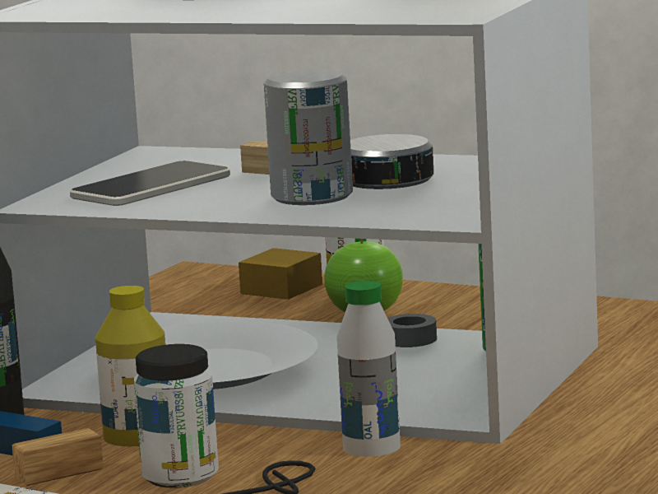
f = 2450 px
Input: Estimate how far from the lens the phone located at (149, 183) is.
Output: 2.26 metres.
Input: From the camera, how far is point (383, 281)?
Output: 2.45 metres.
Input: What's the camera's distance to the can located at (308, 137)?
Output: 2.15 metres.
